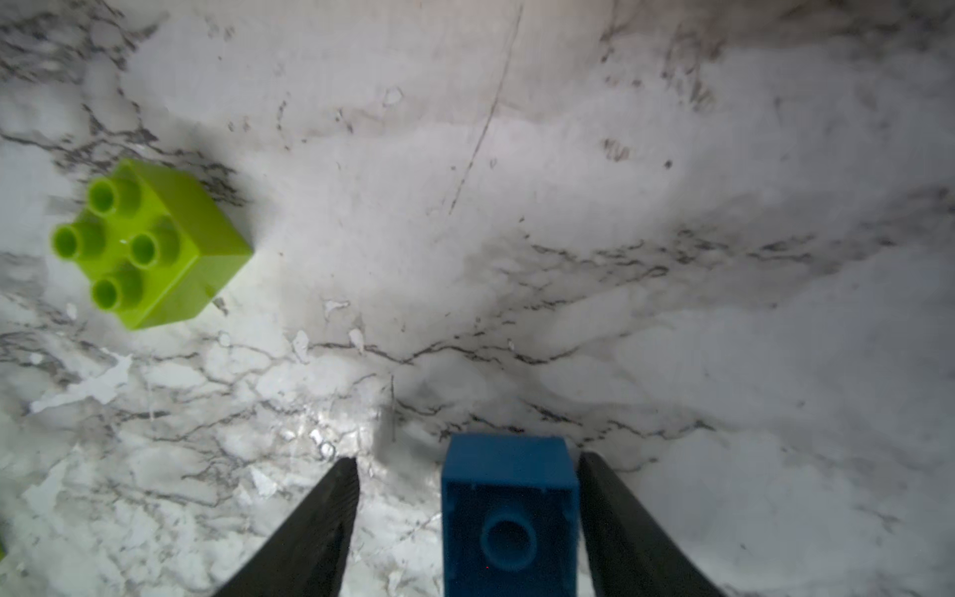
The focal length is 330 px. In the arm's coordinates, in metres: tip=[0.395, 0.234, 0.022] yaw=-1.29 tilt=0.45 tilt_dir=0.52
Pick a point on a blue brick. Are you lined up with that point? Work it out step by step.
Blue brick: pixel (508, 512)
Going straight down, the gripper lands at: (467, 479)
Offset right in the picture: about 0.011 m
Offset up in the picture: about -0.001 m
Picture right, in the arm's axes = (cos(yaw), sin(yaw)) = (cos(-1.29), sin(-1.29)) = (0.277, -0.961)
Picture up, in the arm's axes = (-sin(yaw), cos(yaw)) = (0.961, 0.277)
Move = offset right * picture right + offset up * picture up = 0.011 * (0.277, -0.961) + (-0.001) * (0.961, 0.277) = (0.002, -0.011) m
New position = tip + move = (0.395, 0.234) + (0.002, -0.011) = (0.397, 0.223) m
Distance to move = sqrt(0.002^2 + (-0.011)^2) = 0.011 m
Lined up (within 0.02 m)? 0.011 < 0.02, so yes
